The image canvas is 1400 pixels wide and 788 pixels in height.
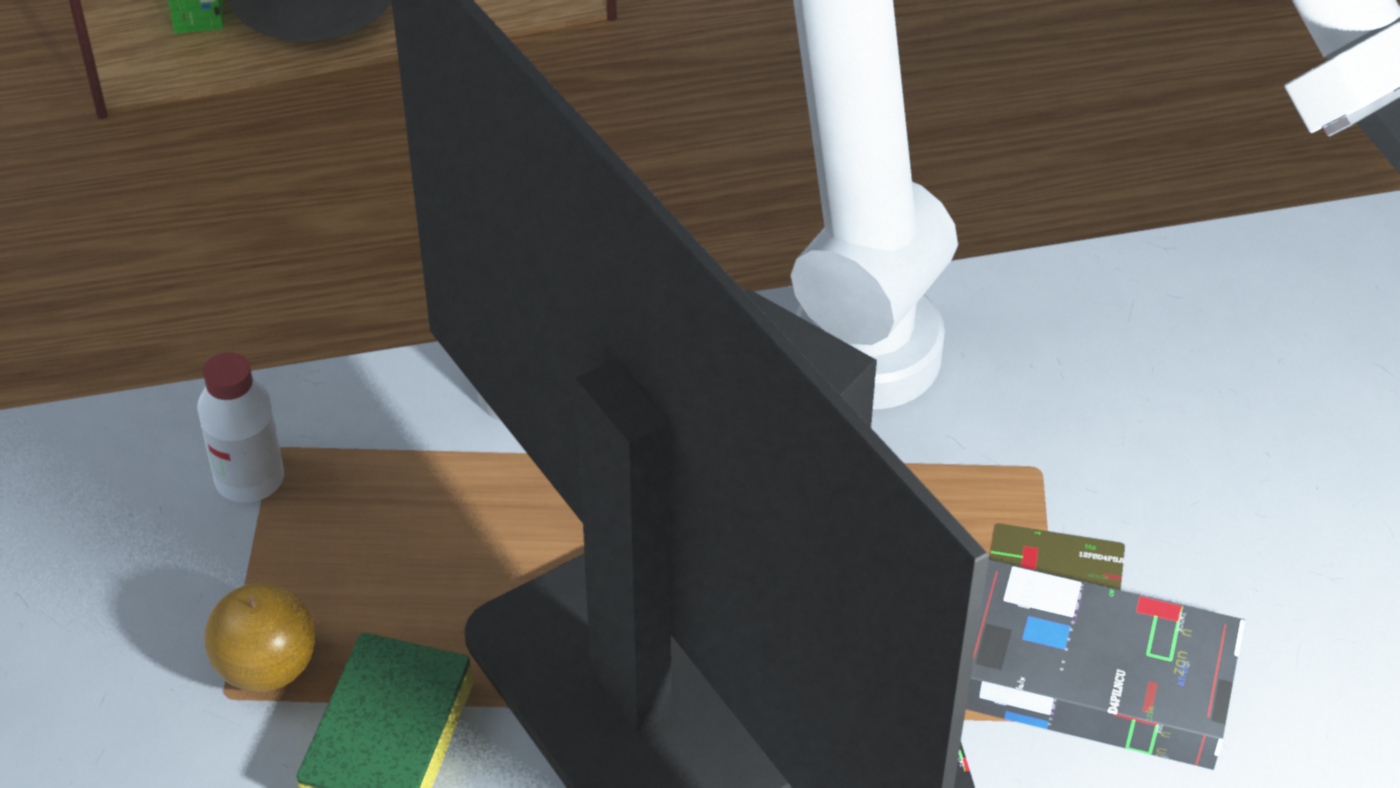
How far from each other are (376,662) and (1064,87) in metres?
1.84

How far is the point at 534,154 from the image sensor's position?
1.27 meters

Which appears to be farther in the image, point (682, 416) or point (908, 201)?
point (908, 201)

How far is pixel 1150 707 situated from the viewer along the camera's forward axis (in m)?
1.43

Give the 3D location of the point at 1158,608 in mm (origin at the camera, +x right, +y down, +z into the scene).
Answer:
(287, 134, 1483)

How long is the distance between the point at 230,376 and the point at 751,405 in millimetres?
484

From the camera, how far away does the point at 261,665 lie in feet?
4.72

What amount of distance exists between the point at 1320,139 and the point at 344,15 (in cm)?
127.9

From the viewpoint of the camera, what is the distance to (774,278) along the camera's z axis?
2.84 metres

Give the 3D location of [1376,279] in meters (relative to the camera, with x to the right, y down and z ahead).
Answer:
(0.492, -0.083, 1.728)

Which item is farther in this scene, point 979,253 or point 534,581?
point 979,253

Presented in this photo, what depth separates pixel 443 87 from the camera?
1.35 metres

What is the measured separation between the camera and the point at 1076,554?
155.5 centimetres

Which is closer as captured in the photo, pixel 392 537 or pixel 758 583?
pixel 758 583

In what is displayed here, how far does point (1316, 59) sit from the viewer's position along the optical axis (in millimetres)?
3118

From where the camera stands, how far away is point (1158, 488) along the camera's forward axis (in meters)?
1.59

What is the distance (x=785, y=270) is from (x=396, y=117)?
1.844ft

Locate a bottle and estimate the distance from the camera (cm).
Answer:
[239,430], 153.0 cm
